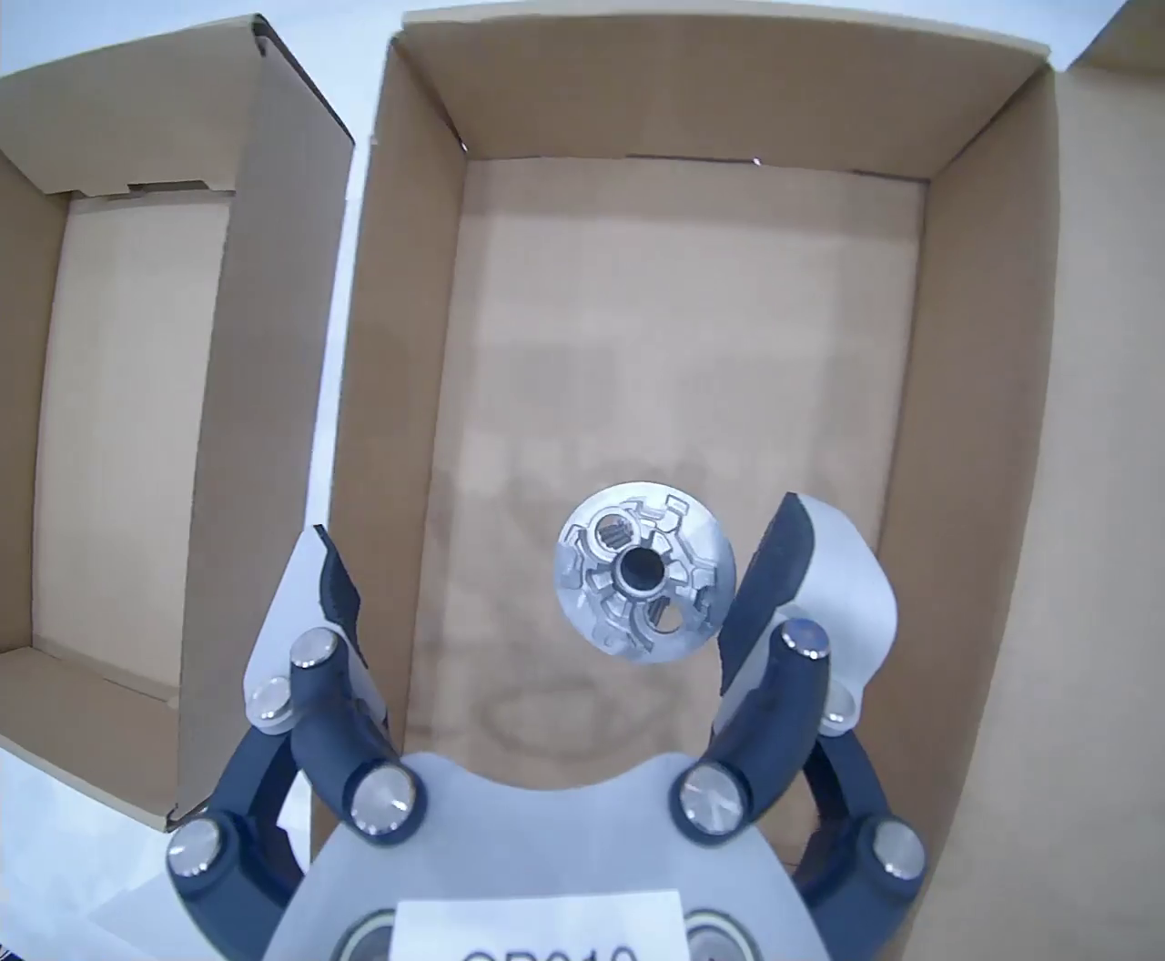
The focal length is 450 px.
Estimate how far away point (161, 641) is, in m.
0.24
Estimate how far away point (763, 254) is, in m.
0.18
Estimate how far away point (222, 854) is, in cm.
6.1
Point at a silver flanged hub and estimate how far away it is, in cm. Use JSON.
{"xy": [643, 579], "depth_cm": 10.3}
